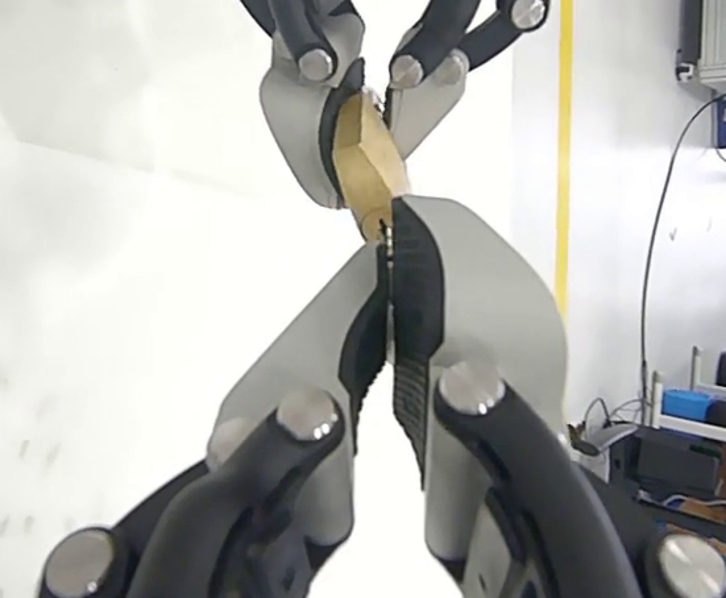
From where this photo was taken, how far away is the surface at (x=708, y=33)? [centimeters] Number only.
283.2

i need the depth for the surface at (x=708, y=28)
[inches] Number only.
111.3

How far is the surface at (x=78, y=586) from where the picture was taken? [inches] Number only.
2.9

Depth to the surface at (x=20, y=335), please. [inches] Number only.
10.1

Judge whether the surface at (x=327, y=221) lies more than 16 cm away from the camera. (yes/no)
Yes.

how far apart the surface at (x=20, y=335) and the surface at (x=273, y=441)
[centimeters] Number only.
21.1

